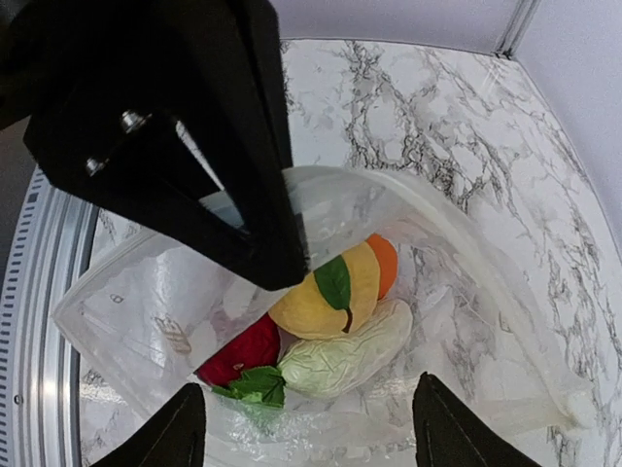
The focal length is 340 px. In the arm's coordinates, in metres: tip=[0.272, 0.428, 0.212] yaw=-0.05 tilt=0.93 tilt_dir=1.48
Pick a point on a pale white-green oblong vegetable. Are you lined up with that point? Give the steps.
Pale white-green oblong vegetable: pixel (318, 369)
Spot straight below the gripper: (294, 395)
Offset right in the picture ≈ 0.015 m
Offset up in the picture ≈ 0.017 m
Picture right, in the arm's axes = (cos(yaw), sin(yaw)) = (cos(-0.05), sin(-0.05)) = (0.999, -0.050)
Picture up, in the arm's axes = (-sin(yaw), cos(yaw)) = (0.050, 0.999)
Move = offset right × picture right + offset up × picture up = 0.015 × (0.999, -0.050) + 0.017 × (0.050, 0.999) = (0.016, 0.016) m
Target = tip + move = (0.272, 0.428) + (0.016, 0.016) = (0.288, 0.444) m
Distance to move = √(0.016² + 0.016²) = 0.023 m
Lined up (within 0.02 m)? 0.023 ≥ 0.02, so no
